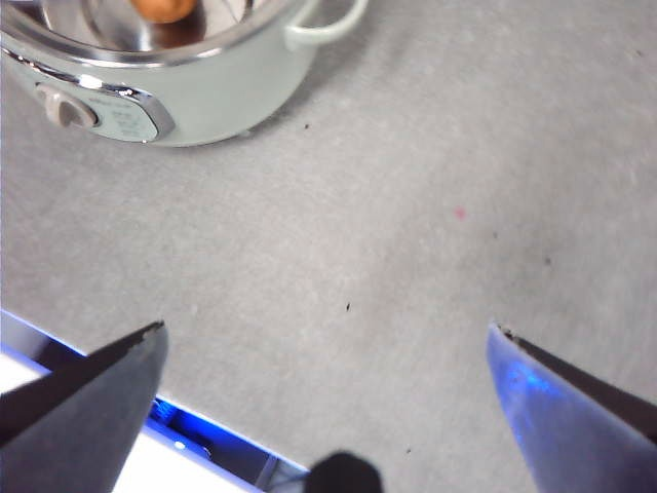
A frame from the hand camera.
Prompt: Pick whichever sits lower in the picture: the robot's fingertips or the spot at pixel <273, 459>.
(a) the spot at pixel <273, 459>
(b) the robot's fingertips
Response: a

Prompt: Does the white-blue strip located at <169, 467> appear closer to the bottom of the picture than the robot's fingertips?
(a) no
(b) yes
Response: b

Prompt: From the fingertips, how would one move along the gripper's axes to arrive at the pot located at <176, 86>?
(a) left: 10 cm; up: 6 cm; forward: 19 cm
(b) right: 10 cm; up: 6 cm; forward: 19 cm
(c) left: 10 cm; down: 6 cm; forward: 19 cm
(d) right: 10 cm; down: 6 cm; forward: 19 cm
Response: a

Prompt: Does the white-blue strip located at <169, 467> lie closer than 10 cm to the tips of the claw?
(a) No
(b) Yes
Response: b

